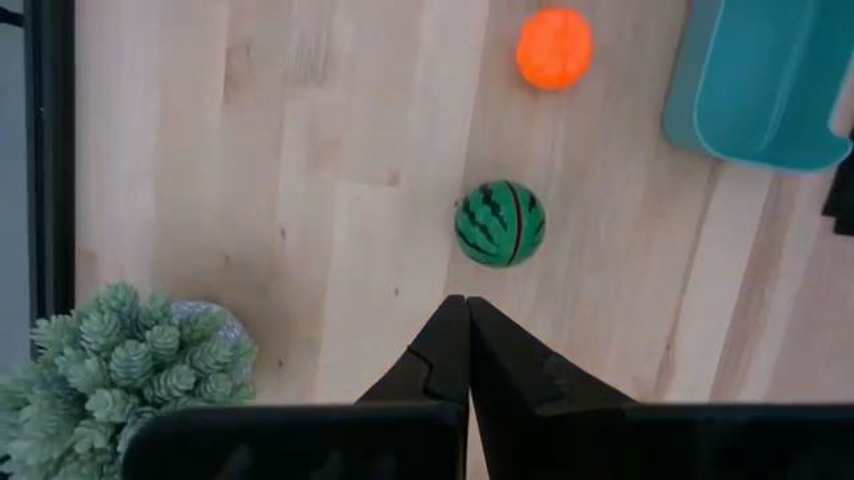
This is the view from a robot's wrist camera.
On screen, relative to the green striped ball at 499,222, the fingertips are lower.
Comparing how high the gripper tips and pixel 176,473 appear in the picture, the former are higher.
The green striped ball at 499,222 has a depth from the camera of 279 mm.
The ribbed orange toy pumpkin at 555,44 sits 237 mm from the gripper's fingertips.
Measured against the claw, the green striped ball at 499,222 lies right.
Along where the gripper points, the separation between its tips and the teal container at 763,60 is 245 mm.
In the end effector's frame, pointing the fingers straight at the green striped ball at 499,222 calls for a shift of 34 mm to the right and 26 mm down.
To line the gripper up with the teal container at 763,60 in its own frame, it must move 75 mm up.
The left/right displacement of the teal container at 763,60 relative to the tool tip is 233 mm to the right.
